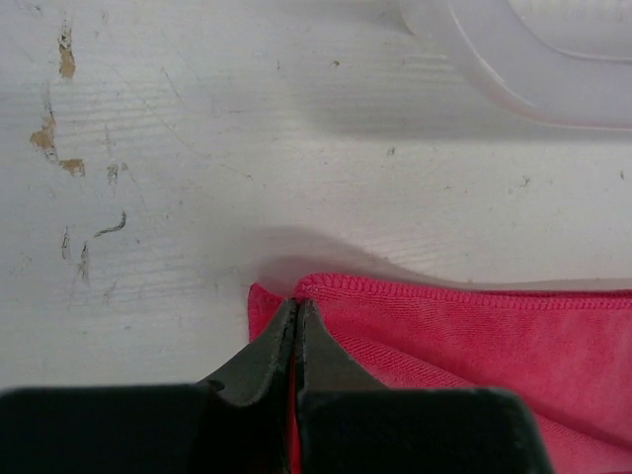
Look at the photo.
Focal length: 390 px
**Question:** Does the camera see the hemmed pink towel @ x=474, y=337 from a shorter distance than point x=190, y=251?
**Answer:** No

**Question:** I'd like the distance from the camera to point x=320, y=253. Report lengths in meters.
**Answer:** It's roughly 0.184 m from the lens.

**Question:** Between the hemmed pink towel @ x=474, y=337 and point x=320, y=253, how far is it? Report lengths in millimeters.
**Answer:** I'd say 95 mm.

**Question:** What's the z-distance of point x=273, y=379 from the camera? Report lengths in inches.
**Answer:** Roughly 3.0 in.

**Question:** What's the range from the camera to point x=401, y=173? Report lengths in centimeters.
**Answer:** Looks like 18.2 cm.

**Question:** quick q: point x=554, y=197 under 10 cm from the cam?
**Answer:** No

